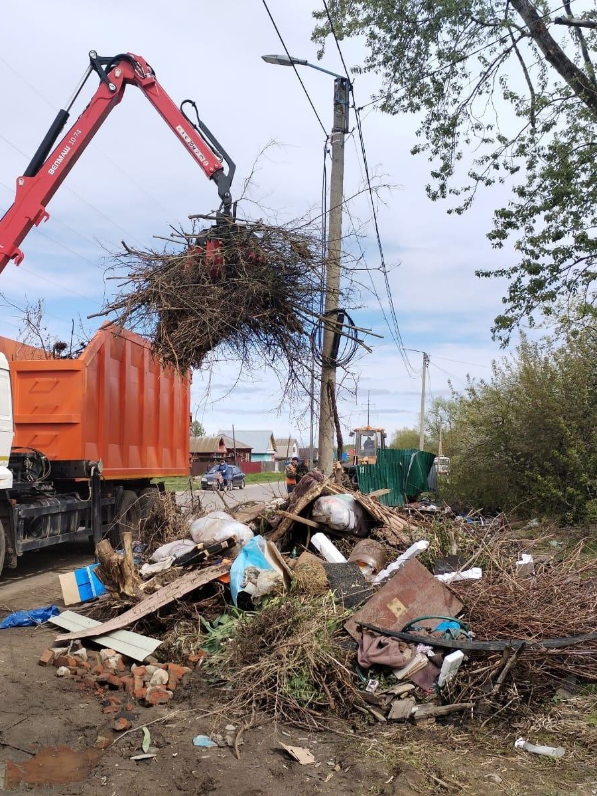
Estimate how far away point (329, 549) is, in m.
7.01
